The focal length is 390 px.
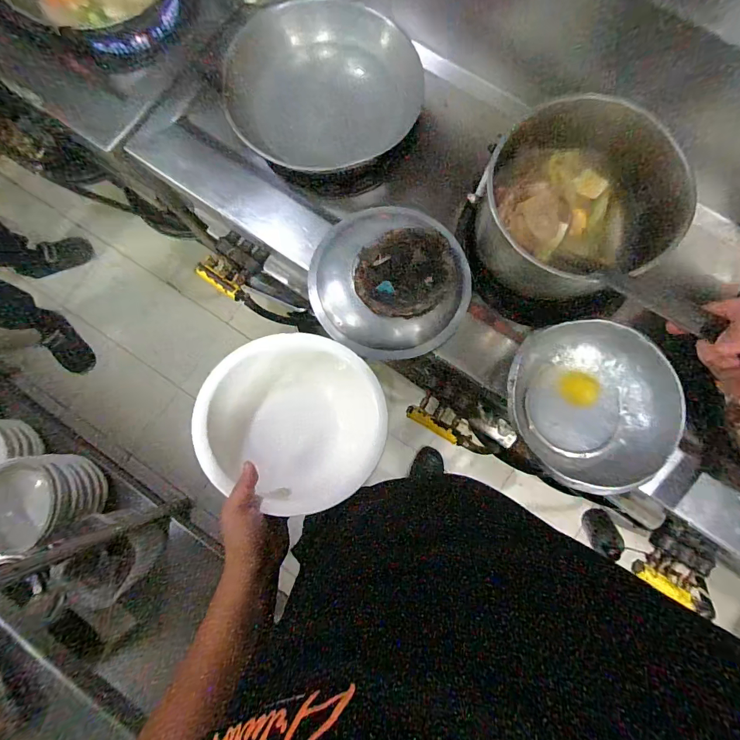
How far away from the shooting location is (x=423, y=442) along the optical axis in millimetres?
1369

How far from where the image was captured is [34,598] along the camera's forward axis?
86.5cm

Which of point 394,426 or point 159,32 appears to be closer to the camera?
point 159,32

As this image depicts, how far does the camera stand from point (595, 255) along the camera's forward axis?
66.7 cm

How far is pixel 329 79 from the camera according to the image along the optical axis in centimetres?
72.4

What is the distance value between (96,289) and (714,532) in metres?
1.793

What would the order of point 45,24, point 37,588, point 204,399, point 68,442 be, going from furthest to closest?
1. point 68,442
2. point 37,588
3. point 45,24
4. point 204,399

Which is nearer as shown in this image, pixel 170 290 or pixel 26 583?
pixel 26 583

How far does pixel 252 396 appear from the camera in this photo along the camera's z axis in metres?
0.576

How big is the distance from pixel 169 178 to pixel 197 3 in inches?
15.70

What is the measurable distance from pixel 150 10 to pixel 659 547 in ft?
4.746

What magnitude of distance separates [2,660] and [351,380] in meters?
0.602

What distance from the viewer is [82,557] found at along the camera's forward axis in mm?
968

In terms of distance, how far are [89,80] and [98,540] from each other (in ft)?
3.554

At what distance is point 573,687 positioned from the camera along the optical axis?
0.424 metres

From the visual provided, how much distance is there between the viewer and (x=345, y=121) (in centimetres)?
76.1

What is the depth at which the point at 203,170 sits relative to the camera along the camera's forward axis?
0.758 m

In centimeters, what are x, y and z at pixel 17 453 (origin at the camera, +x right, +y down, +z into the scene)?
(-95.3, 22.5, 105.5)

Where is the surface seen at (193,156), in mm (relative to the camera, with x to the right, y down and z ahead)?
(-344, -416, 760)

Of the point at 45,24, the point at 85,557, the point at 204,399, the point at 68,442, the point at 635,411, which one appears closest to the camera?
the point at 204,399

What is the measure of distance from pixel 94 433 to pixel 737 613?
2147 mm

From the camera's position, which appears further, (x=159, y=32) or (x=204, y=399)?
(x=159, y=32)

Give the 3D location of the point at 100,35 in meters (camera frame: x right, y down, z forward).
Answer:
(-0.557, -0.690, 0.805)
